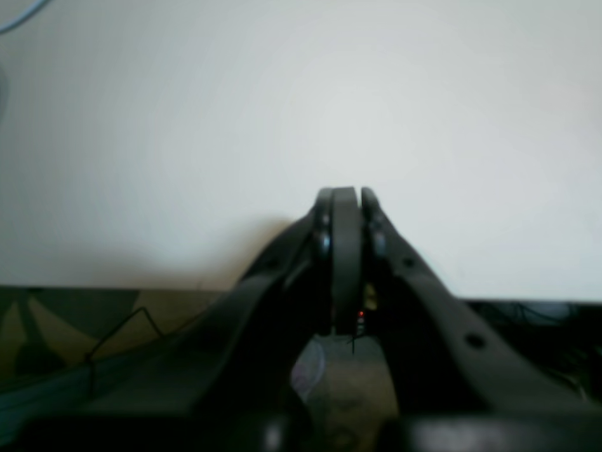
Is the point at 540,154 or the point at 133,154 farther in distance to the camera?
the point at 133,154

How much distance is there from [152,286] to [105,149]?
0.090 meters

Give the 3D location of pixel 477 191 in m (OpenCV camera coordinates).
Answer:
(0.075, -0.015, 0.138)

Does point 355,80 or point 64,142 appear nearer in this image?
point 355,80

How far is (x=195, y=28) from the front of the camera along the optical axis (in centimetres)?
20.2

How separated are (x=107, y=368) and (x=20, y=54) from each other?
0.426 metres

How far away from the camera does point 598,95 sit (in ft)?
0.399

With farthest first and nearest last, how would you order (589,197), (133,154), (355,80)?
1. (133,154)
2. (355,80)
3. (589,197)

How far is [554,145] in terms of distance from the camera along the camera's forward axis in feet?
0.417

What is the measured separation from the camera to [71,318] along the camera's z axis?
3.850 feet

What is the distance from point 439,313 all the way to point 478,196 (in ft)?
0.299

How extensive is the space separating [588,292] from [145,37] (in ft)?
0.863

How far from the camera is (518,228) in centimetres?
13.1

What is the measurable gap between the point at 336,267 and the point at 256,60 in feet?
0.447

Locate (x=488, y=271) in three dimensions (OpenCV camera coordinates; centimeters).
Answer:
(7.8, 1.9, 13.4)

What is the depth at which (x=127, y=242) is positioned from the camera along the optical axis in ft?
0.698

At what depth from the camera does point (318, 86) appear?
0.170m

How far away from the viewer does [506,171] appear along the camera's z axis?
13.4 cm

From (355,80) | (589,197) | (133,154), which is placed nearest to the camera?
(589,197)

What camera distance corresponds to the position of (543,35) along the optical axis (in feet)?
0.428

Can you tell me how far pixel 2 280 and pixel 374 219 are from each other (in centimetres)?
27.1

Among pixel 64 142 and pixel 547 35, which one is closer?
pixel 547 35

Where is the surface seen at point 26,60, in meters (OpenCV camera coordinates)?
(-0.188, -0.114, 0.261)
